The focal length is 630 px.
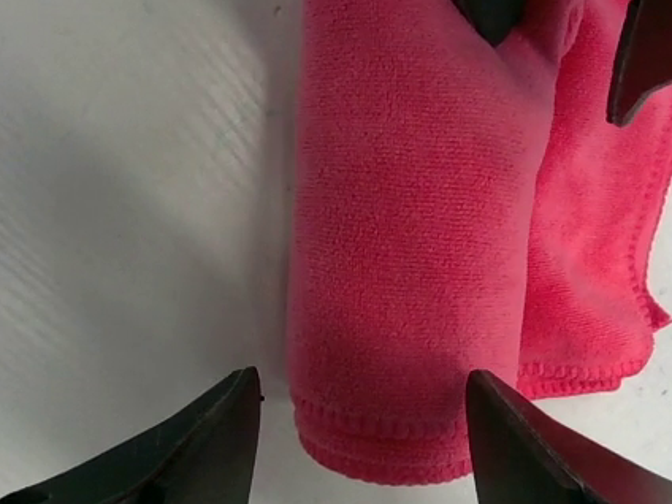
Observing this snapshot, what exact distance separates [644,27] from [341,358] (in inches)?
3.75

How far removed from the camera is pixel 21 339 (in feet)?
0.59

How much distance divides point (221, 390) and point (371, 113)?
0.07m

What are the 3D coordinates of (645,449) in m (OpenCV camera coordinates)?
(0.134, 0.085, 0.256)

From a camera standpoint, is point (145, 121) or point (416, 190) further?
point (145, 121)

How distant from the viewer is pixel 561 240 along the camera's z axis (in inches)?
8.08

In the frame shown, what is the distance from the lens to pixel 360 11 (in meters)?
0.15

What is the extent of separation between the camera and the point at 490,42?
0.533 ft

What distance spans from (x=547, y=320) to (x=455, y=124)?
85 mm

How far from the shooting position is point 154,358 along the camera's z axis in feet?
0.63

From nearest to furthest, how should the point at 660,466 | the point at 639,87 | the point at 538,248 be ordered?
the point at 639,87
the point at 538,248
the point at 660,466

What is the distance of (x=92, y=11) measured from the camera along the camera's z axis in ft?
0.56

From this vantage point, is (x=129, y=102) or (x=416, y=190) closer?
(x=416, y=190)

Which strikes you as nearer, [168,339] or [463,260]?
[463,260]

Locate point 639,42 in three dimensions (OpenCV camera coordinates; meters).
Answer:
(0.053, -0.037, 0.110)

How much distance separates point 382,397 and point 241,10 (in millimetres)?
114

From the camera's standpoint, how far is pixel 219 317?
0.20m

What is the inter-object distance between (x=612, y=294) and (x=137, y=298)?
158mm

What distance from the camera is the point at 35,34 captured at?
0.556 ft

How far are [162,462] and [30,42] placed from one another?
0.422 ft

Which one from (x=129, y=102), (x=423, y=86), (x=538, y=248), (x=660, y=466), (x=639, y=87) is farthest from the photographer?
(x=660, y=466)

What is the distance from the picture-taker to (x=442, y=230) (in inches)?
5.96

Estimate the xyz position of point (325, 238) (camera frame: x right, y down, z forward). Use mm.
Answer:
(-2, -3, 155)
